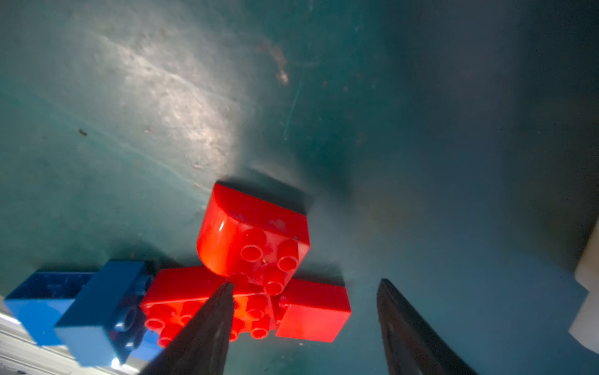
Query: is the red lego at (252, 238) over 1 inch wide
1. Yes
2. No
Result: 1. Yes
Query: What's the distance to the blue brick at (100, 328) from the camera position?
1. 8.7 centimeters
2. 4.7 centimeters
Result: 1. 8.7 centimeters
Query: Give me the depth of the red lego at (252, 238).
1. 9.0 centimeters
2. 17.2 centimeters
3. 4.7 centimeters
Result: 1. 9.0 centimeters
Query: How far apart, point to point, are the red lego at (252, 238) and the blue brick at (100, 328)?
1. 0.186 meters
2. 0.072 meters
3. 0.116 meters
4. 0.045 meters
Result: 2. 0.072 meters
